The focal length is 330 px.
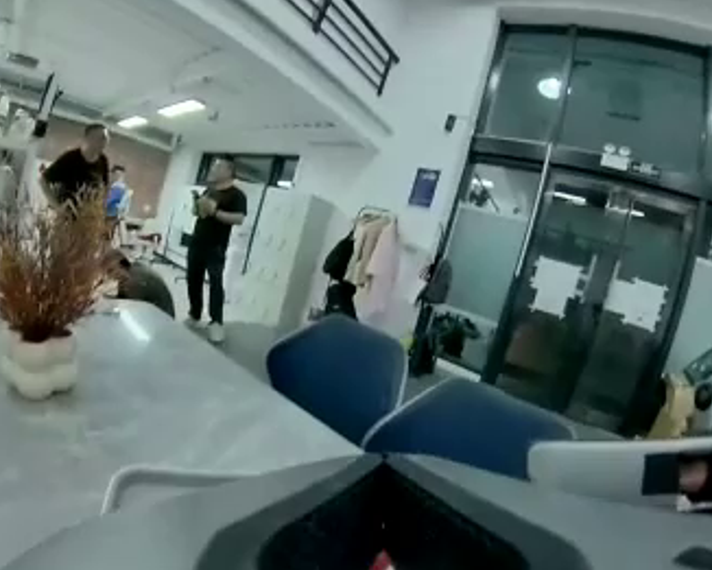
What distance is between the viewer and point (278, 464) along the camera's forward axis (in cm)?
38.5

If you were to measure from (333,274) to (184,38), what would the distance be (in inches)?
111.68

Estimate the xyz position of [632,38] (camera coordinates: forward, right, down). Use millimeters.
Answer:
(2632, 3187, -2987)

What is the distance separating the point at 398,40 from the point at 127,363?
5002 mm

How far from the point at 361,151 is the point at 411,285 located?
76.47 inches

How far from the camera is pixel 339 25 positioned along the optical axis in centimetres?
316.6

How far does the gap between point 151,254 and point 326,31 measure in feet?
17.84

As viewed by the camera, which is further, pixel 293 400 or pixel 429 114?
pixel 429 114

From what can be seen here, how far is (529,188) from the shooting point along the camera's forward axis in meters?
3.30

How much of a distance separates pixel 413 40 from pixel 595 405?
4.96m

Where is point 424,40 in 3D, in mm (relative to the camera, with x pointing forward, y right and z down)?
(3764, 859, -3249)

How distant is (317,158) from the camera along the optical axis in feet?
15.04

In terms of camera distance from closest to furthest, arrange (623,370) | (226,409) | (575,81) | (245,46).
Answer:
(226,409) → (245,46) → (623,370) → (575,81)

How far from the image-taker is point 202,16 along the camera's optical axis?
1909 mm

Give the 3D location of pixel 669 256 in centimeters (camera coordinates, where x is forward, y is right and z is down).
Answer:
(247.1, 307.7, -31.5)

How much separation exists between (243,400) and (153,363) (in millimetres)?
186

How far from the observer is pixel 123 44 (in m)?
2.75

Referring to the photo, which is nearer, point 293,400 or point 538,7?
point 293,400

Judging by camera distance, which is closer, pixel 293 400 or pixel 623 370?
pixel 293 400

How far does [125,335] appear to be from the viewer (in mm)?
608

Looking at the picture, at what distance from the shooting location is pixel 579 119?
302.0 centimetres

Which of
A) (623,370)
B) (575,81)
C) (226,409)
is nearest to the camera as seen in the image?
(226,409)

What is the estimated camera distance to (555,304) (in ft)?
10.08
